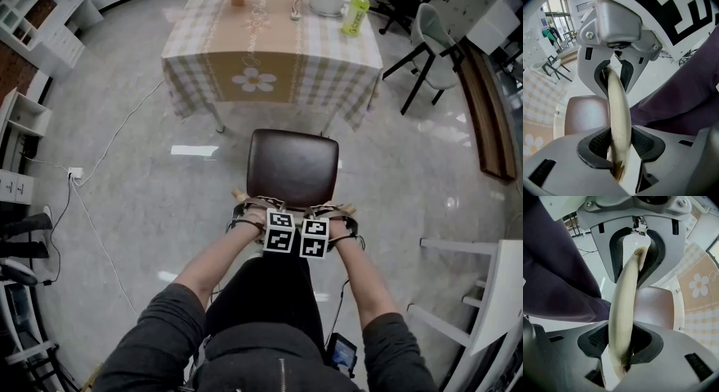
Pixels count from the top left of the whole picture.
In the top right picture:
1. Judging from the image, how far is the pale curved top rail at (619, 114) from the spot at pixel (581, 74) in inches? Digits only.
3.1
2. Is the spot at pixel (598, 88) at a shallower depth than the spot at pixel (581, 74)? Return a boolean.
false
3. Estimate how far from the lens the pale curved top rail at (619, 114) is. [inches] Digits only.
3.1
